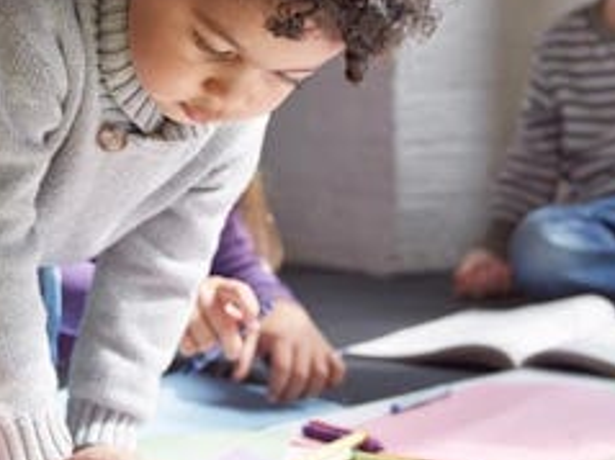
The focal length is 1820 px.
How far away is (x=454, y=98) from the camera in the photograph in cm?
291

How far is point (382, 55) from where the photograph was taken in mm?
1275

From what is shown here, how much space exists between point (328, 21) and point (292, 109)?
1.76 meters

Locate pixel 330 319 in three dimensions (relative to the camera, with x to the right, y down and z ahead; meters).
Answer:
(0.03, 0.12, 2.41)

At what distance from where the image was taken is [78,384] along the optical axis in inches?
54.1

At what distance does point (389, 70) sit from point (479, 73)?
8.1 inches

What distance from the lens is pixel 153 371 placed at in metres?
1.38

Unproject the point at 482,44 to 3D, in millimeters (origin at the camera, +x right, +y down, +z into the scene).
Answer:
(280, -298, 2942)

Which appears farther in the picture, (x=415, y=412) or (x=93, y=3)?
(x=415, y=412)

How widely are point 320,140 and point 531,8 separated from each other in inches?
16.0

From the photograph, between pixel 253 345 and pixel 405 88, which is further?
pixel 405 88

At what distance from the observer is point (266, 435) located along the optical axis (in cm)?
160

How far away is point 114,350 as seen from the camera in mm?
1372

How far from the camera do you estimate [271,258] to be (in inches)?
95.0

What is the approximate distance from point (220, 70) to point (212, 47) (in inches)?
0.7

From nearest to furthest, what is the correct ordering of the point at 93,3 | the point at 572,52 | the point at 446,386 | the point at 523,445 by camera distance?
the point at 93,3 → the point at 523,445 → the point at 446,386 → the point at 572,52

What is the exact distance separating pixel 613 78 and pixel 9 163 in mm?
1587

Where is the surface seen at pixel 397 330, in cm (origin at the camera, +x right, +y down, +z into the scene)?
(11, 13, 231)

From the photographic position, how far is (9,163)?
123 cm

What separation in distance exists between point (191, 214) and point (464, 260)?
4.27 ft

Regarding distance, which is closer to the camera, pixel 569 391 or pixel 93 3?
pixel 93 3

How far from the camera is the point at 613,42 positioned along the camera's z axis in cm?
268

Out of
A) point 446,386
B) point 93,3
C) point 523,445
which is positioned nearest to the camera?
point 93,3
